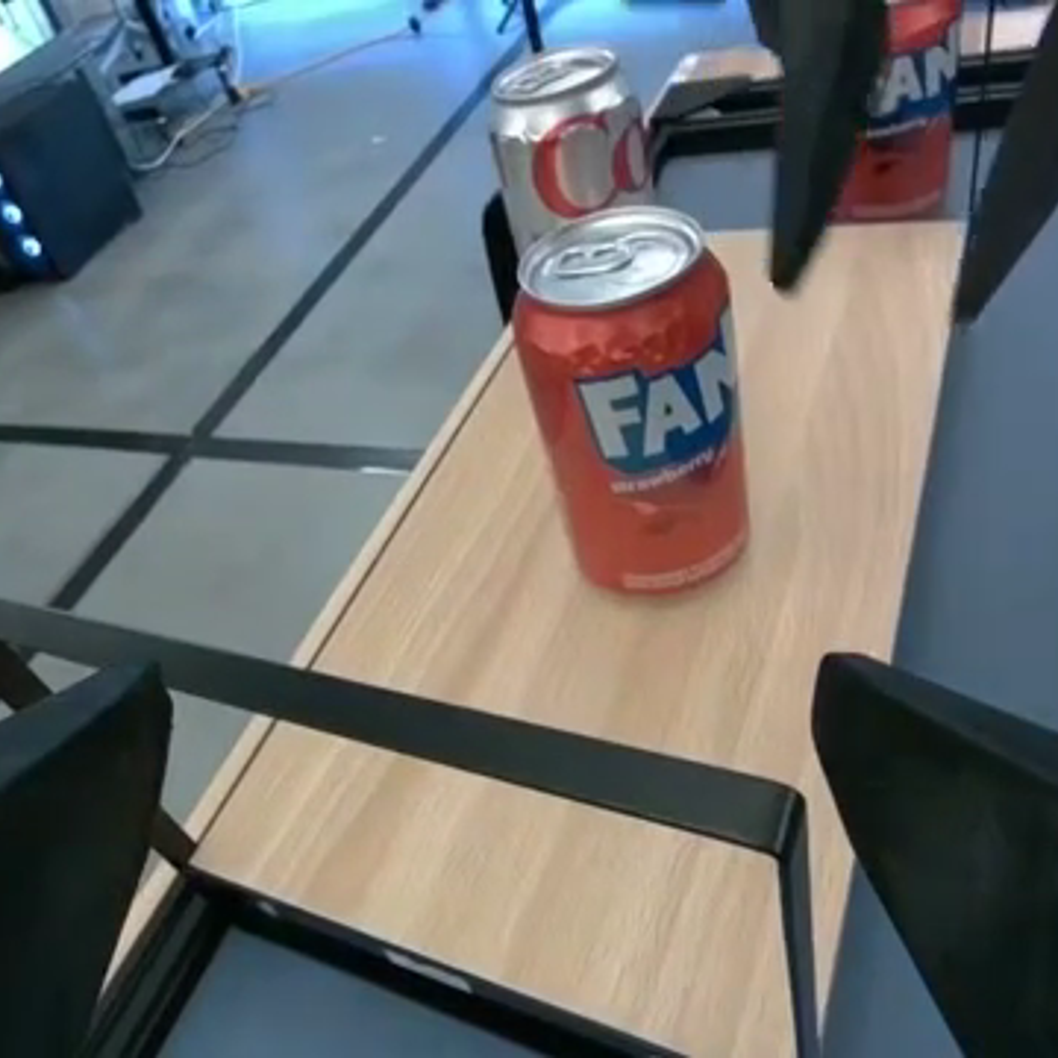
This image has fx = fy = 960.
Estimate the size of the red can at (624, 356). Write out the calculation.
Actual span ≈ 13.1 cm
Edges: (612, 211), (645, 591)
Span in the image = √((645 − 612)² + (591 − 211)²) = 381 px
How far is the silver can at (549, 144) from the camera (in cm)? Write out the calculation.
Actual span ≈ 6.4 cm
Edges: (494, 157), (641, 125)
Span in the image = √((641 − 494)² + (157 − 125)²) = 150 px
Depth = focal length × actual span / span in the image = 960 × 6.4 / 150 = 41.0 cm
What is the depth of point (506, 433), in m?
0.46
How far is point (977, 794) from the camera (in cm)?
8.0
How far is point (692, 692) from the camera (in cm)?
32.6
